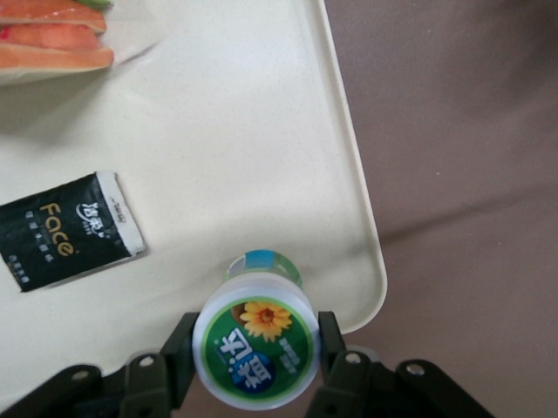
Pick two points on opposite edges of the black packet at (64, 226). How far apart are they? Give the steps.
True size ≈ 5.2 cm
Endpoints: (51, 189), (81, 272)
Size in the image = √((81 − 51)² + (272 − 189)²) = 88 px
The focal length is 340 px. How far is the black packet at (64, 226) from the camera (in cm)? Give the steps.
Distance from the camera = focal length × true size / size in the image = 340 × 5.2 / 88 = 20.1 cm
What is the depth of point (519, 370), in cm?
24.3
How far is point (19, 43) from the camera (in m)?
0.152
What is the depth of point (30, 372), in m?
0.237
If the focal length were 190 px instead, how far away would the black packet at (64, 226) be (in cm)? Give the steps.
Distance from the camera = focal length × true size / size in the image = 190 × 5.2 / 88 = 11.2 cm
